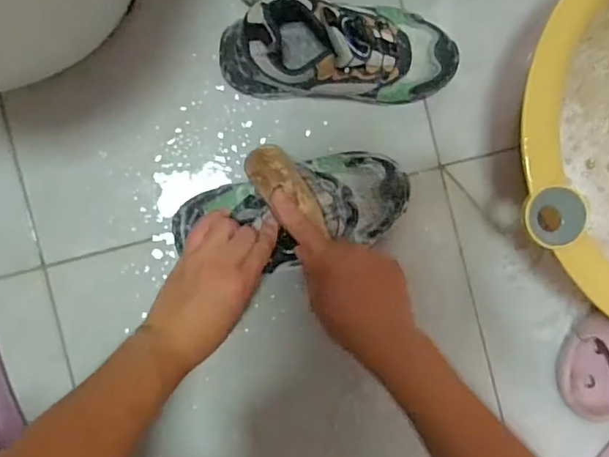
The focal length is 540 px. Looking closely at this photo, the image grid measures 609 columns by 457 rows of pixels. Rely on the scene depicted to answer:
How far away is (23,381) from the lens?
0.508 m

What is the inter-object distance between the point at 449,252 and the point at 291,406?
0.720 ft

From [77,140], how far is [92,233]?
0.296 ft

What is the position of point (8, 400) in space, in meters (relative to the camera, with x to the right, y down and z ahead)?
(-0.268, 0.154, 0.496)

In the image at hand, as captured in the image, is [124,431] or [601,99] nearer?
[124,431]

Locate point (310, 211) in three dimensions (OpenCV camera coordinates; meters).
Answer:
(0.005, -0.016, 0.467)

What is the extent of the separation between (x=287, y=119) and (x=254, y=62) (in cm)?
8.7

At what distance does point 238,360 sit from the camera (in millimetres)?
537

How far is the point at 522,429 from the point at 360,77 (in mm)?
385

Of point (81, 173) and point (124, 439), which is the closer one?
point (124, 439)

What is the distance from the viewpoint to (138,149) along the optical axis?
20.50 inches

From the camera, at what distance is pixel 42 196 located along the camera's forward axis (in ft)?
1.679

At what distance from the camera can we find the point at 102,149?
20.27 inches

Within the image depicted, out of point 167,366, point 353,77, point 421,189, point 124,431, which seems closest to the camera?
point 124,431

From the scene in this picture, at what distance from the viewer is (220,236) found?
1.448ft

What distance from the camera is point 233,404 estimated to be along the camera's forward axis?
1.764ft

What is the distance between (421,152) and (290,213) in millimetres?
169

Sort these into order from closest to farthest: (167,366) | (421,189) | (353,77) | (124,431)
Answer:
(124,431) < (167,366) < (353,77) < (421,189)

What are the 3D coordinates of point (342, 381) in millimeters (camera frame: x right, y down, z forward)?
(38, 150, 543)

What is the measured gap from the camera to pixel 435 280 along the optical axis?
1.781ft

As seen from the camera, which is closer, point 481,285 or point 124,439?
point 124,439

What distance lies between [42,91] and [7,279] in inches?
7.08

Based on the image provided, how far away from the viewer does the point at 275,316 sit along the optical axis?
1.768 feet
